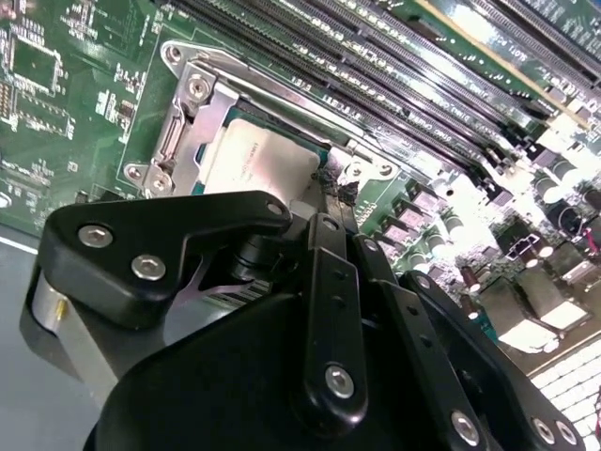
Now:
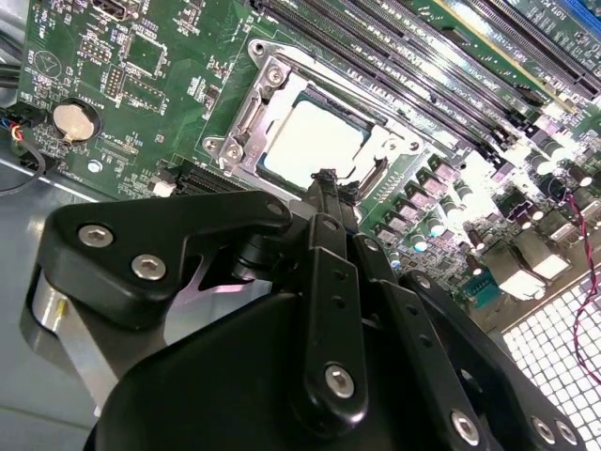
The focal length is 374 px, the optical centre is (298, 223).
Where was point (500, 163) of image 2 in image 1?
[494, 192]
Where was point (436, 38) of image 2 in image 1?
[402, 33]
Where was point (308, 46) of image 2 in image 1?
[238, 48]
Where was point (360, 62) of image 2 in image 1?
[305, 67]
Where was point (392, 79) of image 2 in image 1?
[349, 87]
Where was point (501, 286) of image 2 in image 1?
[502, 337]
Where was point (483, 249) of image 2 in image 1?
[479, 289]
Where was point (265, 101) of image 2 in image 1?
[190, 120]
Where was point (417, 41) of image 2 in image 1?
[378, 38]
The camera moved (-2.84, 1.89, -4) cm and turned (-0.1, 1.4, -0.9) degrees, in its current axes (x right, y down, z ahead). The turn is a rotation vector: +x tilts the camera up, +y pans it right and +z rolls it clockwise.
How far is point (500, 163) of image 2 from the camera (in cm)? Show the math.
Same point in image 1: (494, 192)
Lens distortion: small
With the camera's turn undone = (494, 192) rotated by (0.1, -1.4, 0.9) degrees = (483, 195)
Disparity in y = 195 − 163 = 32 px
Pixels from centre = 195 − 223 = -28 px
Depth = (focal length × move down − pixels from centre × move ahead) / disparity = (374 × 1.89 − (-28) × (-4)) / 32 = (706.86 − 112) / 32 = 594.86 / 32 = 18.6 cm
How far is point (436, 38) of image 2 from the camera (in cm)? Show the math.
Same point in image 1: (402, 33)
Lens distortion: small
With the camera's turn undone = (402, 33) rotated by (0.1, -1.4, 0.9) degrees = (395, 35)
Disparity in x = 395 − 436 = -41 px
Pixels from centre = 395 − 298 = 97 px
Depth = (focal length × move right − pixels from centre × move ahead) / disparity = (374 × (-2.84) − 97 × (-4)) / (-41) = (-1062.16 − (-388)) / (-41) = -674.16 / (-41) = 16.4 cm
